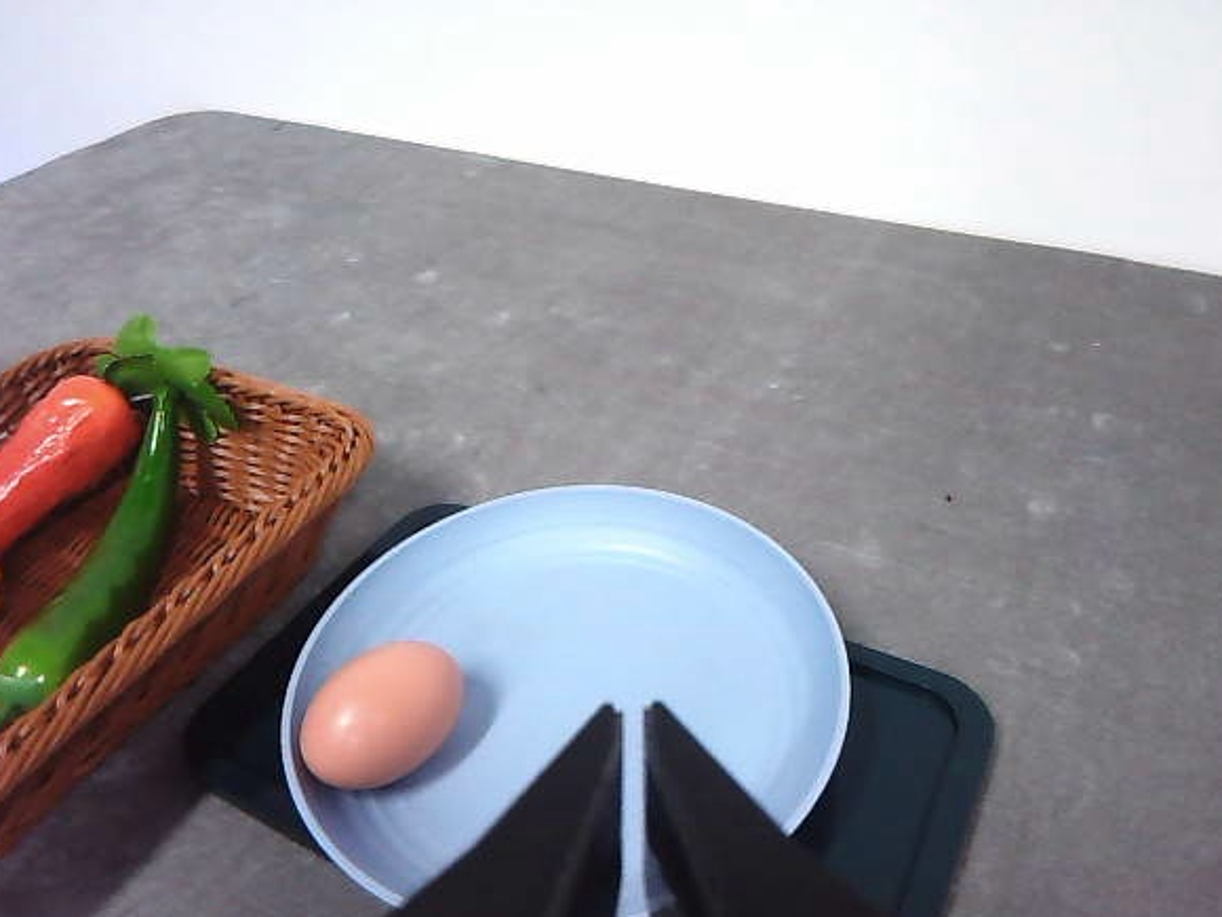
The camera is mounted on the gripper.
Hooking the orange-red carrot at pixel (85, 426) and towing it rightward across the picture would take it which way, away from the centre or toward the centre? toward the centre
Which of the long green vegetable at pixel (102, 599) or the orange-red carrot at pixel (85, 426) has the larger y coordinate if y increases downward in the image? the long green vegetable
